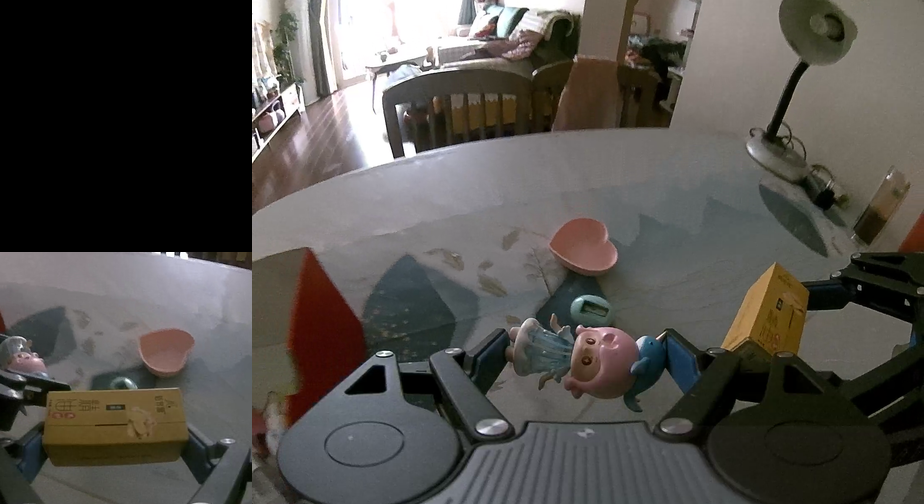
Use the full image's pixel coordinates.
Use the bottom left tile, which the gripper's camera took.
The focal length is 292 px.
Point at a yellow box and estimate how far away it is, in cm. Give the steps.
Location: (115, 427)
Edge pixels: (44, 431), (186, 423)
Apparent span = sqrt((186 - 44)^2 + (431 - 423)^2) = 142 px
Actual span: about 6.2 cm
Depth = focal length * actual span / apparent span = 292 * 6.2 / 142 = 12.7 cm
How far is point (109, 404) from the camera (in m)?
0.13
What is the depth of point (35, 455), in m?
0.11
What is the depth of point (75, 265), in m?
0.56
